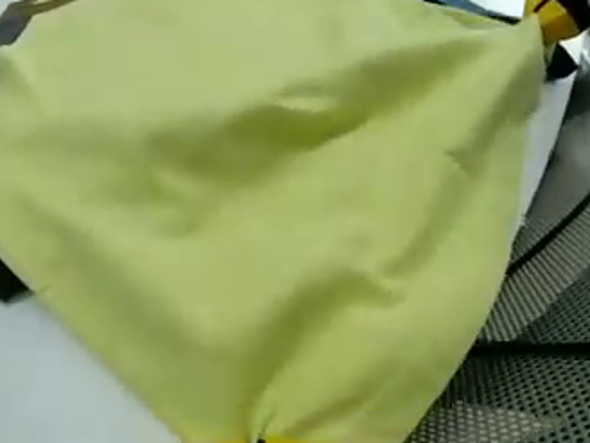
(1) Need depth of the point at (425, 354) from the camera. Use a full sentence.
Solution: From where the picture was taken, the point at (425, 354) is about 12.5 cm away.
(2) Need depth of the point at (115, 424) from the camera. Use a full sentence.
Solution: From where the picture was taken, the point at (115, 424) is about 11.1 cm away.
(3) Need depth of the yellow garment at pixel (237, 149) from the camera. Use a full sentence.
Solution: From where the picture was taken, the yellow garment at pixel (237, 149) is about 15.2 cm away.
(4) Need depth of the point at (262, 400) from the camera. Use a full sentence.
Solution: From where the picture was taken, the point at (262, 400) is about 11.7 cm away.
